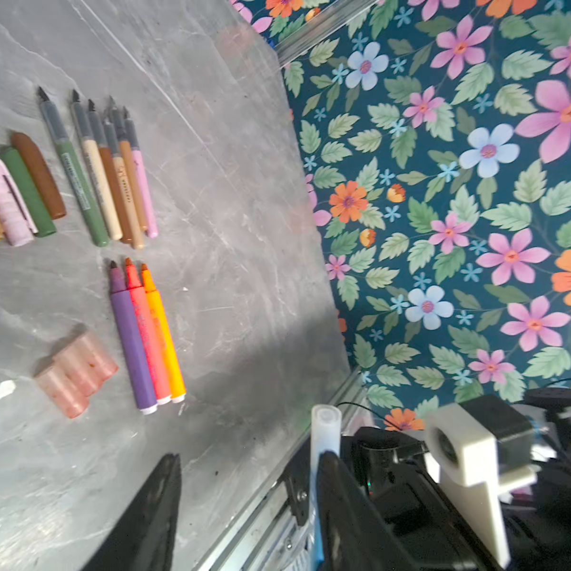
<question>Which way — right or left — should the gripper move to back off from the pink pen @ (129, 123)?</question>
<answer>Right</answer>
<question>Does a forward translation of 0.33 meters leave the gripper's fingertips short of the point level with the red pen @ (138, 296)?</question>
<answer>Nope</answer>
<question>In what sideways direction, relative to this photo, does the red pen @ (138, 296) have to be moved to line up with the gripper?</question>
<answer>Right</answer>
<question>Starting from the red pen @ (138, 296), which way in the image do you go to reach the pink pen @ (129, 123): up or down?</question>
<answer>Up</answer>
